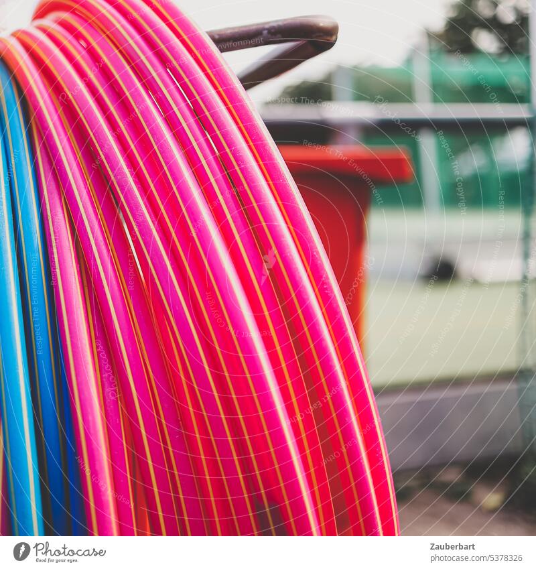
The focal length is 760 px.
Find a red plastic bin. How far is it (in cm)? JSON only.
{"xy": [346, 205], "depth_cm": 252.6}
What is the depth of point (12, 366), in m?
2.032
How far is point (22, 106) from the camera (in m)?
2.187
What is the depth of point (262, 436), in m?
2.043
